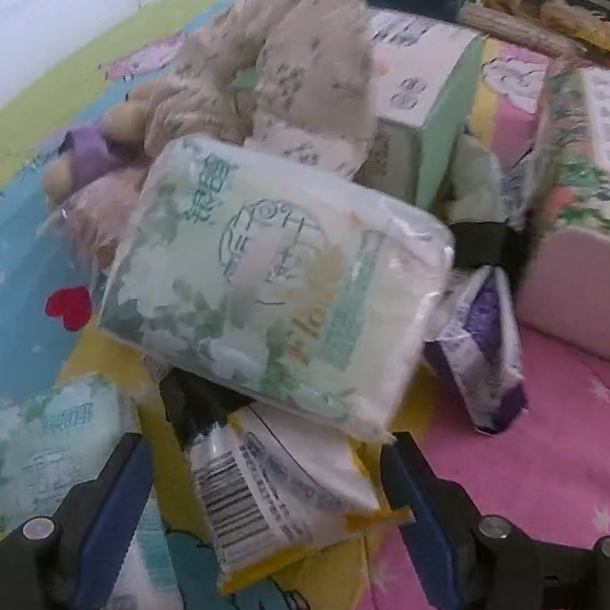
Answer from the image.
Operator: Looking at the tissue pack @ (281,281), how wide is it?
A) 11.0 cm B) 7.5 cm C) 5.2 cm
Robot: B
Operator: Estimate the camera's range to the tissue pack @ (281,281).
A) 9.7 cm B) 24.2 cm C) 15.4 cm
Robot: A
